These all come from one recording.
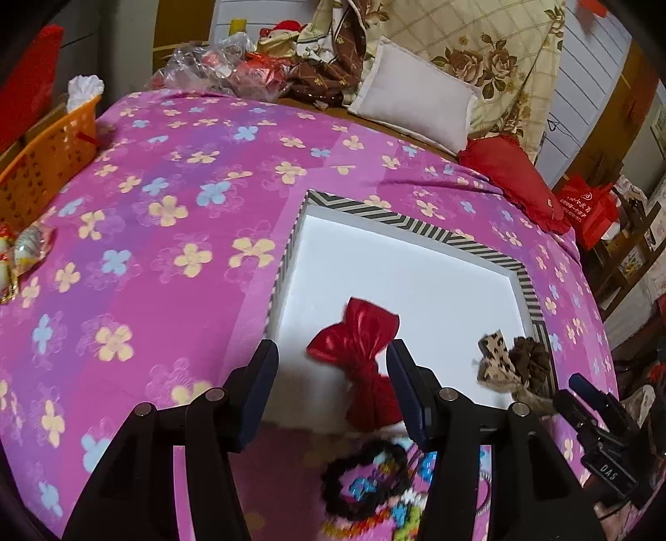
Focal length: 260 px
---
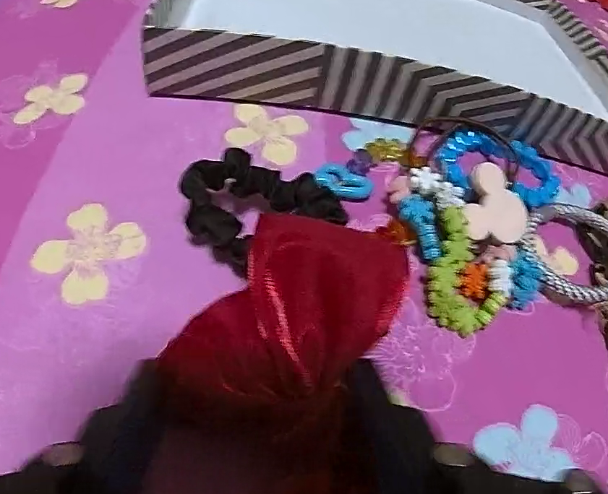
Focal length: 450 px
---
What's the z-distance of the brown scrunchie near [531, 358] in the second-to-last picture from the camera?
~21.4 centimetres
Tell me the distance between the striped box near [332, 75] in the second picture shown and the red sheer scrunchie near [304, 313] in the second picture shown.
~11.6 centimetres
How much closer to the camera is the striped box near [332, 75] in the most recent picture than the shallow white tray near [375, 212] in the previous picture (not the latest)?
9.4 centimetres
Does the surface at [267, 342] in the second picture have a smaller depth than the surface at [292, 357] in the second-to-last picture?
yes
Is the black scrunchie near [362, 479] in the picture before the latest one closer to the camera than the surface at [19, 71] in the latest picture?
yes
